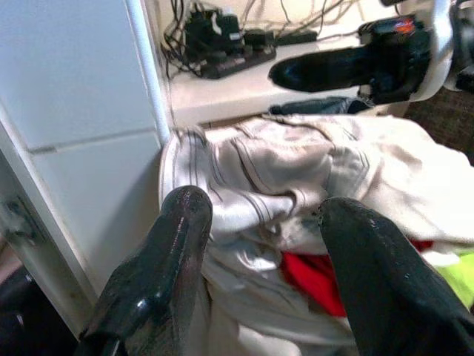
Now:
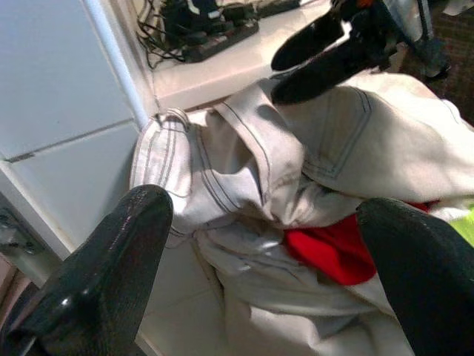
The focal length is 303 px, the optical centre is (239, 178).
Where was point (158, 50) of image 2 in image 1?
[177, 61]
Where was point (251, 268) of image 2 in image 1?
[245, 288]
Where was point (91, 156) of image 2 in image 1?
[109, 159]
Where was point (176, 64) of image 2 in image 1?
[193, 78]
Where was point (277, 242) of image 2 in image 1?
[274, 265]
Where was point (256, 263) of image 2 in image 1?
[251, 283]
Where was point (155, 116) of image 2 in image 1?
[175, 129]
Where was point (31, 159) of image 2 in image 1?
[53, 154]
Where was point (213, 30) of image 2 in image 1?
[233, 51]
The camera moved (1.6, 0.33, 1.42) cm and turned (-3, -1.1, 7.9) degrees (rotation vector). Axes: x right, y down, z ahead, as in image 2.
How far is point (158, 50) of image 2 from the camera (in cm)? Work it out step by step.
Match in image 1: (177, 61)
Lens distortion: small
With the camera's turn undone = (177, 61) rotated by (3, 1.1, -7.9) degrees = (165, 52)
Shift in x = 165 - 158 = 7 px, too small to triangulate
Depth ~ 78.8 cm
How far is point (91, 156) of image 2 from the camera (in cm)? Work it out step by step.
Match in image 1: (109, 159)
Lens distortion: small
With the camera's turn undone = (109, 159) rotated by (3, 1.1, -7.9) degrees = (113, 161)
Shift in x = 113 - 91 = 22 px
Pixels from centre = 113 - 239 = -126 px
Depth = (focal length * move right - pixels from centre * move ahead) / shift = (303 * 1.6 - (-126) * 1.42) / 22 = (484.8 - (-178.92)) / 22 = 663.72 / 22 = 30.2 cm
